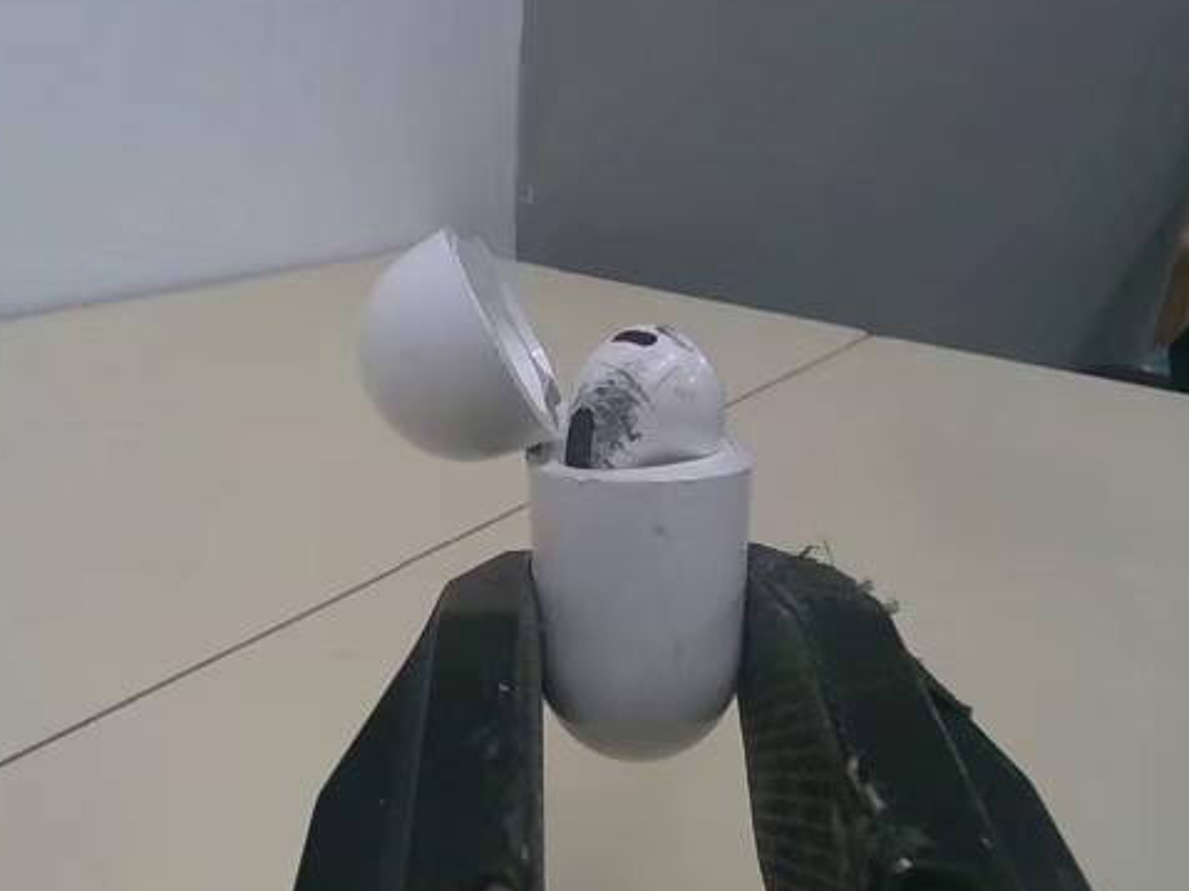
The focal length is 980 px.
- Is the lid small enough across to fit a 3.8 centimeters opening? Return a boolean.
- True
- The lid — depth? Tell me briefly.
- Around 8 centimeters.
